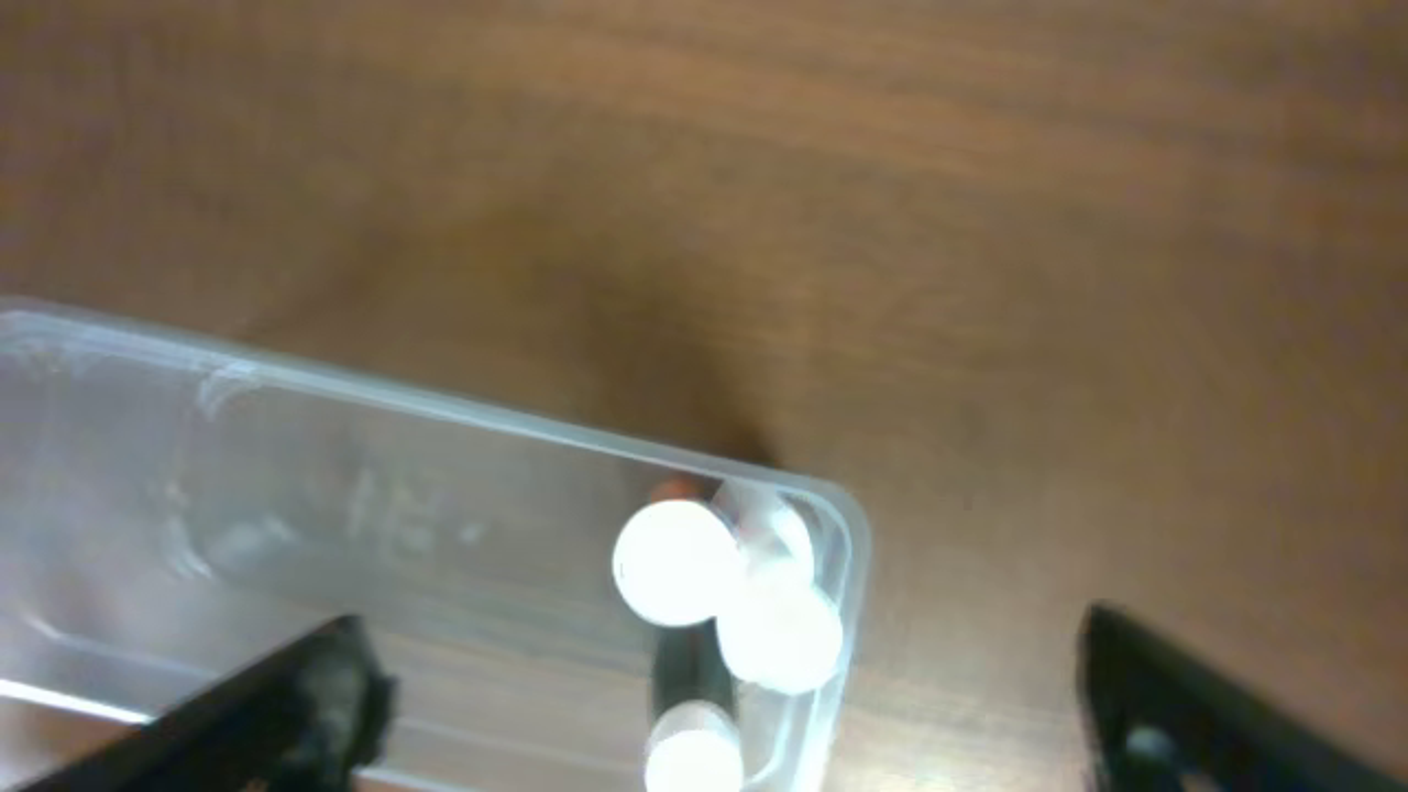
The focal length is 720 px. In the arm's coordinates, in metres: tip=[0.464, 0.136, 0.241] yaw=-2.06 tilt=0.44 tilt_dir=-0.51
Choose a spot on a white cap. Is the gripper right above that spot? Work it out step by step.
White cap: pixel (676, 559)
Where the gripper would land: (695, 522)
Offset right in the picture ~ -0.005 m
Offset up in the picture ~ -0.010 m
Picture right, in the arm's axes = (cos(yaw), sin(yaw)) = (cos(-2.06), sin(-2.06)) = (-0.470, -0.883)
Picture up, in the arm's axes = (-sin(yaw), cos(yaw)) = (0.883, -0.470)
Move = offset right * picture right + offset up * picture up = -0.005 * (-0.470, -0.883) + (-0.010) * (0.883, -0.470) = (-0.006, 0.009) m
Goal = tip + move = (0.464, 0.136) + (-0.006, 0.009) = (0.458, 0.145) m
Distance to move = sqrt((-0.006)**2 + 0.009**2) = 0.011 m
Lined up (within 0.02 m)? 0.011 < 0.02, so yes
